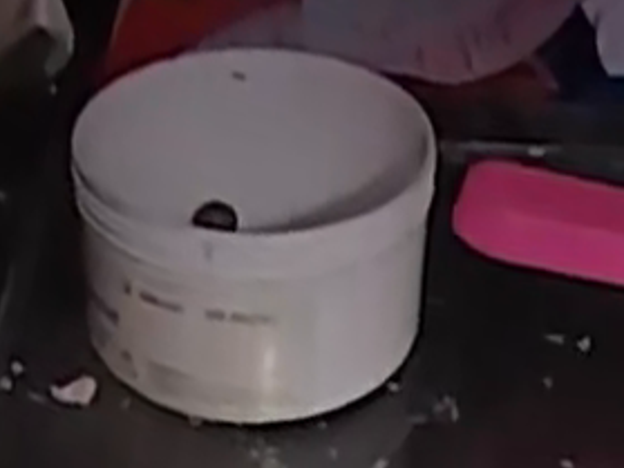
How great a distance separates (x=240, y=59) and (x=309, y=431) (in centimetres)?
10.6

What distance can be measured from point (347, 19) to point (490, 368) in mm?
224

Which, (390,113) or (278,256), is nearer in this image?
(278,256)

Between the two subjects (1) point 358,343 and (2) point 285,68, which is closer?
(1) point 358,343

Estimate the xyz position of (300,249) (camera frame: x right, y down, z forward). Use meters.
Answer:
(-0.003, 0.004, 0.372)

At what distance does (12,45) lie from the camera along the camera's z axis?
107.0 centimetres

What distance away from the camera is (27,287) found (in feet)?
1.532

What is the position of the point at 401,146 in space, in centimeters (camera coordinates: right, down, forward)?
(2.4, -2.3, 42.6)

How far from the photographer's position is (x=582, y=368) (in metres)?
0.438

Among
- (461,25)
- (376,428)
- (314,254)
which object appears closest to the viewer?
(314,254)

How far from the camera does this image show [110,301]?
0.401m

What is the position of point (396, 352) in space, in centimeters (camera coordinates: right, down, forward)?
(2.2, 3.1, 41.1)

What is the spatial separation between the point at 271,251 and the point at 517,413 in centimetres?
10.6

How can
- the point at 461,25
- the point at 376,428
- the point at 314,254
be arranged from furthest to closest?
the point at 461,25 → the point at 376,428 → the point at 314,254

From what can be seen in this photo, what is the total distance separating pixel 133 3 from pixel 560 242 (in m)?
0.762

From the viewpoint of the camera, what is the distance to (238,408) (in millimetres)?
403

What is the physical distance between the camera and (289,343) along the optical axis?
38.6 centimetres

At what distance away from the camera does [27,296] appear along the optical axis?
464 millimetres

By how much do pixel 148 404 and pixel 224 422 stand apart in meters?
0.022

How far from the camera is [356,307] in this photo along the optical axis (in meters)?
0.377

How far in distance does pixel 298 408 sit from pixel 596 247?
8.5cm

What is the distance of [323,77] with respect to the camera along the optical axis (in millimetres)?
433
